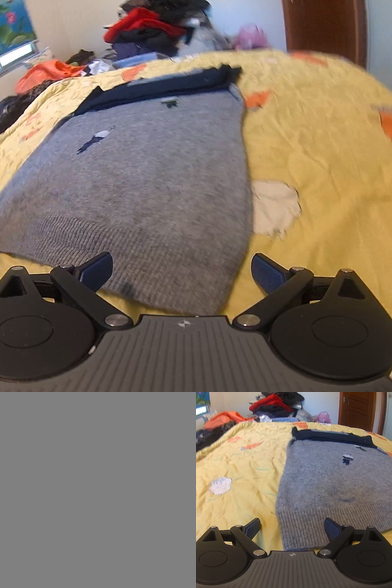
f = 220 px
> how far is pixel (266, 30) from the yellow cover @ (337, 181) in real life
I need it in inches. Leave out the unit.
93.5
> What's nearer the camera in this picture, the sweater @ (141, 181) or the yellow cover @ (337, 181)?
yellow cover
> Which object lies further away from the lens, pixel (225, 12) or pixel (248, 91)?
pixel (225, 12)
